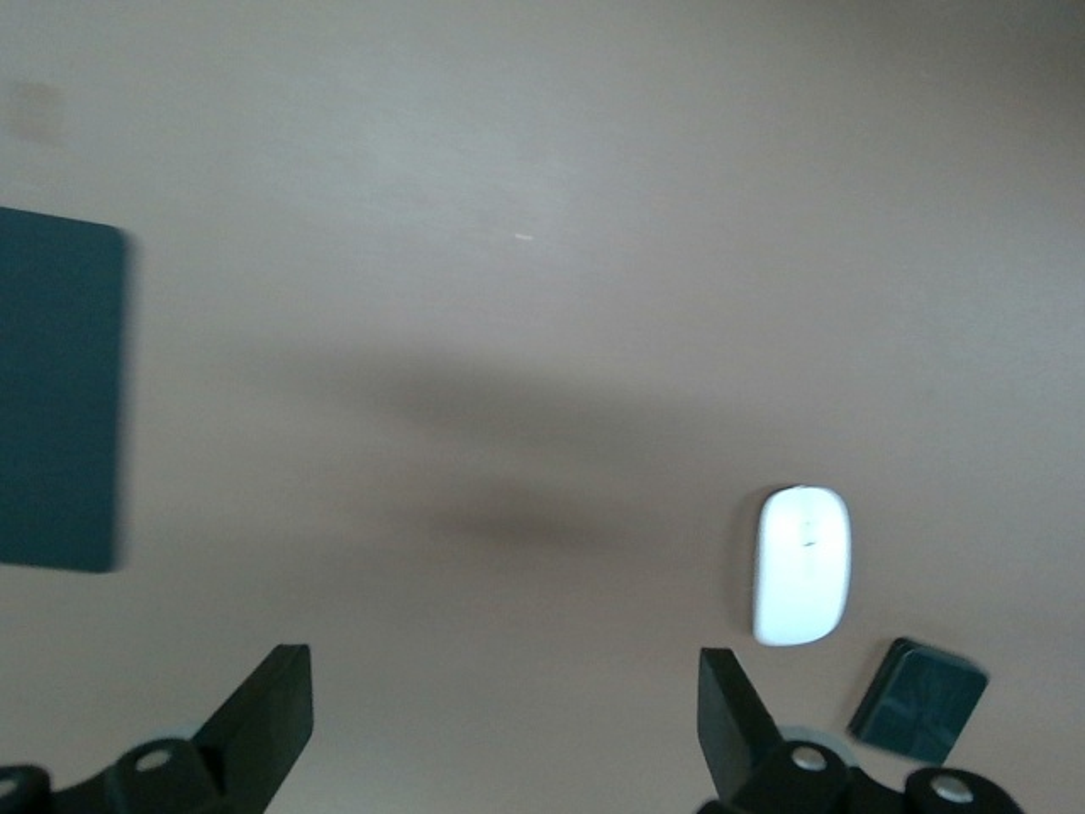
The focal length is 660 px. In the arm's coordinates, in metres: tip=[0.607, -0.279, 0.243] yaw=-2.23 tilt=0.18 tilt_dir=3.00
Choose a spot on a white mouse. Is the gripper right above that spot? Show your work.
White mouse: at (804, 538)
Going straight down, the gripper lands at: (493, 418)
Offset right in the picture ~ 0.198 m
Offset up in the picture ~ -0.086 m
Picture right, in the arm's axes = (cos(yaw), sin(yaw)) = (cos(-2.23), sin(-2.23)) = (-0.612, -0.790)
Picture up, in the arm's axes = (-sin(yaw), cos(yaw)) = (0.790, -0.612)
Move = offset right * picture right + offset up * picture up = 0.198 * (-0.612, -0.790) + (-0.086) * (0.790, -0.612) = (-0.189, -0.104) m
Target = tip + move = (0.607, -0.279) + (-0.189, -0.104) = (0.418, -0.383) m
Distance to move = sqrt((-0.189)**2 + (-0.104)**2) = 0.216 m
Lined up (within 0.02 m)? 0.216 >= 0.02, so no
